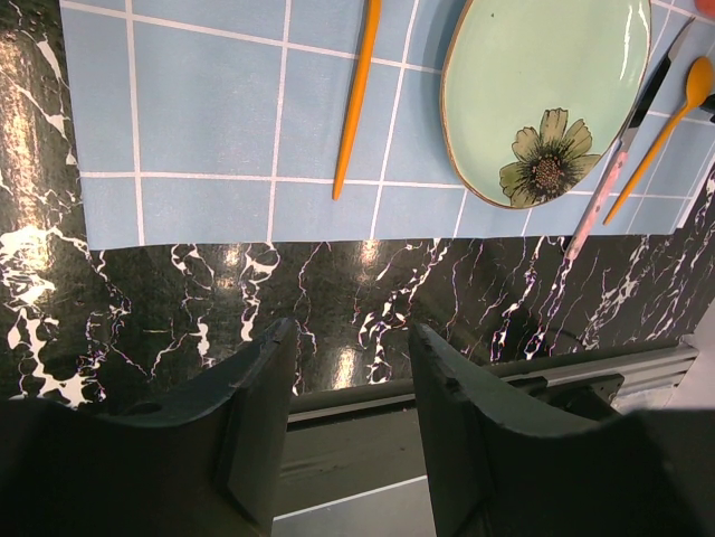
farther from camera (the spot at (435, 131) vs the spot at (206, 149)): the spot at (435, 131)
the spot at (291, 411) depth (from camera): 0.406 m
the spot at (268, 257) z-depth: 0.320 m
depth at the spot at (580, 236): 0.452 m
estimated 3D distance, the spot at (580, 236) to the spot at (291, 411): 0.342 m
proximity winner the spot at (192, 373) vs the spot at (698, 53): the spot at (192, 373)
